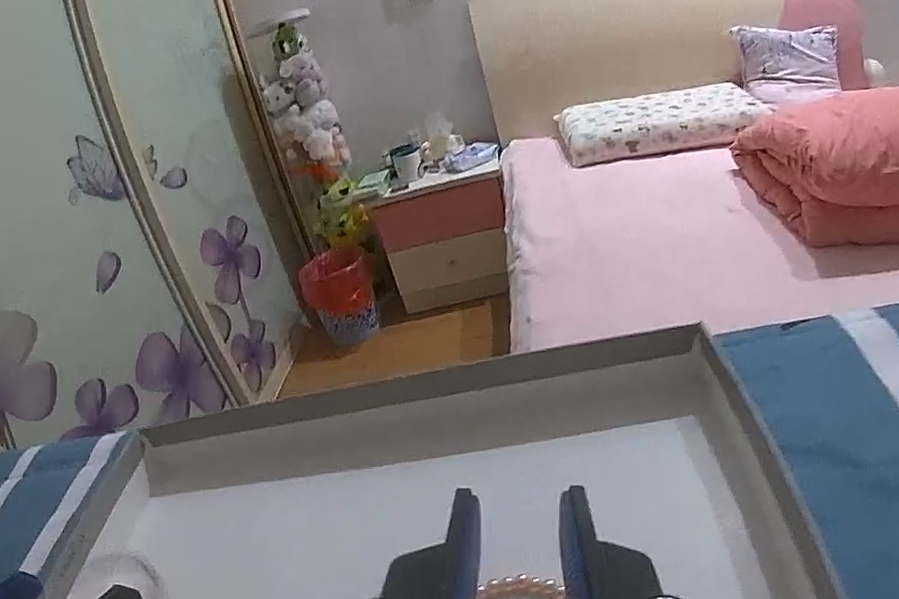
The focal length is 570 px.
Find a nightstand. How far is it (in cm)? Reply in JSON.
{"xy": [440, 228], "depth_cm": 184.8}
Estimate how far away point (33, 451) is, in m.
0.372
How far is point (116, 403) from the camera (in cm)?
108.2
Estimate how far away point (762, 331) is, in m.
0.295
